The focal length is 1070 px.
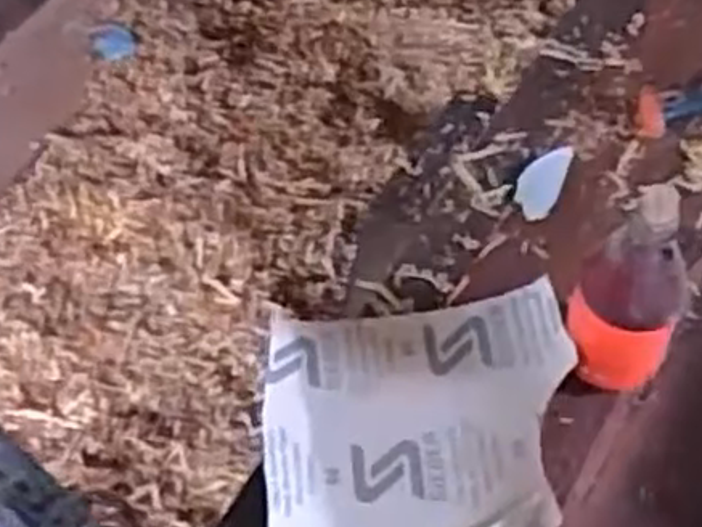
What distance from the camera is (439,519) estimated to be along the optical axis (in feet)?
2.285

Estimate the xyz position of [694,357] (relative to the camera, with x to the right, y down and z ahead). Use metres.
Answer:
(0.245, 0.067, 0.763)

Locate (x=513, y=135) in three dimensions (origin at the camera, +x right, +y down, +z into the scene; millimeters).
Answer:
(134, -105, 875)

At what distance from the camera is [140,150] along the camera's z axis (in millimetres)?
1777

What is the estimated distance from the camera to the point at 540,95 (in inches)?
35.39

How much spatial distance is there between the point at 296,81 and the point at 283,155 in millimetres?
188

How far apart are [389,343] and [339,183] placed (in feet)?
3.158

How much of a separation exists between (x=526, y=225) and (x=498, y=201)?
0.032 metres

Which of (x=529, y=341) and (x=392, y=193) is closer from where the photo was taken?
(x=529, y=341)

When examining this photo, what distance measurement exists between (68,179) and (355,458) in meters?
1.169

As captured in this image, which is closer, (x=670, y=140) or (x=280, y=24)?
(x=670, y=140)

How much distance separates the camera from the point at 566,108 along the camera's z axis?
894 mm

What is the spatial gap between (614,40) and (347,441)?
453 mm

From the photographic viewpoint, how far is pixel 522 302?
75.7 centimetres

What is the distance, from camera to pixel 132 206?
173.1 centimetres

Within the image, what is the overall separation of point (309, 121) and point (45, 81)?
47.4 centimetres

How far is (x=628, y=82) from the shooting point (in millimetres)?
907

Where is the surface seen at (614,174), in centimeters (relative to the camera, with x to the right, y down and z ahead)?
(21.2, -7.1, 85.3)

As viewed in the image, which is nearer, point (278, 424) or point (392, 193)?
point (278, 424)

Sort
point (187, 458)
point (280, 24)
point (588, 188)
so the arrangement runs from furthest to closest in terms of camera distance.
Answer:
point (280, 24) → point (187, 458) → point (588, 188)

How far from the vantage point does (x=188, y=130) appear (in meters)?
1.793

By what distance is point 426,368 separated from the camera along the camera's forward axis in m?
0.755

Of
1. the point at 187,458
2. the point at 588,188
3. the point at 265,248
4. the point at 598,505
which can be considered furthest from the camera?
the point at 265,248
